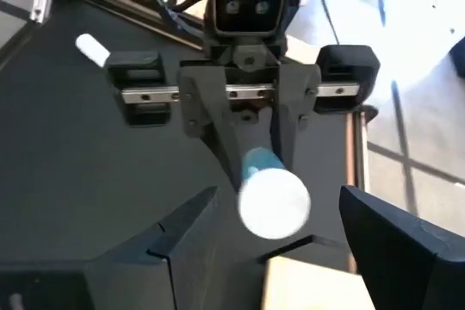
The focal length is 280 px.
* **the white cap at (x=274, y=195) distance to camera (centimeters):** 10
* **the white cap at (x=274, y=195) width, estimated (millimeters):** 26
